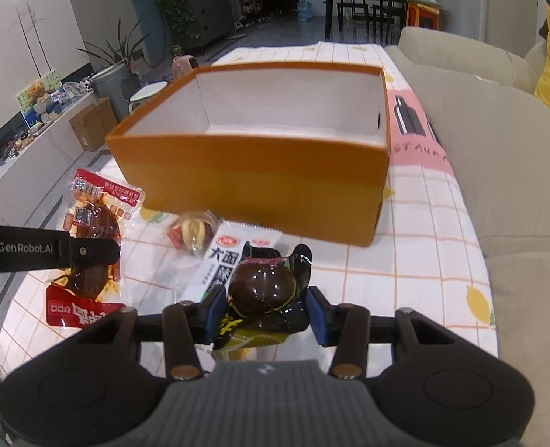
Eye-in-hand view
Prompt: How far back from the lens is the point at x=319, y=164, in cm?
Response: ~20.6 cm

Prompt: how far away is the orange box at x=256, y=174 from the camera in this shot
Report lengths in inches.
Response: ~9.2 in

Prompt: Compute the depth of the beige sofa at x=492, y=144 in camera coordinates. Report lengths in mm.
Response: ~370 mm

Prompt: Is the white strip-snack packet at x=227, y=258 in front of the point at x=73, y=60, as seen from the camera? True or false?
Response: true

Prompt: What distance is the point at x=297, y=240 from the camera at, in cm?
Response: ~27.9 cm

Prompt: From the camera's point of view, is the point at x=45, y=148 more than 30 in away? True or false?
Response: true

